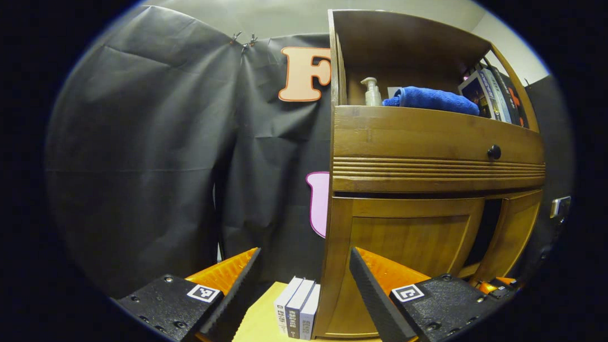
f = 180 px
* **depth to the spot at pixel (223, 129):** 21 inches
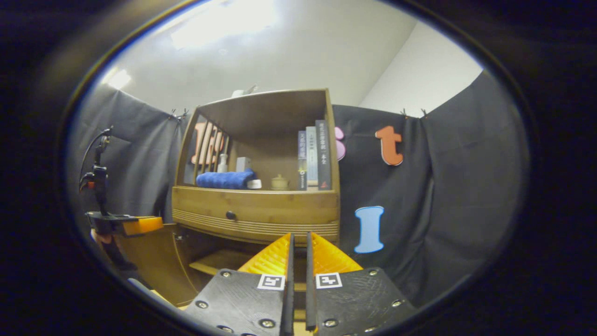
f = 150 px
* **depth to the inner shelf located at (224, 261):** 21 inches
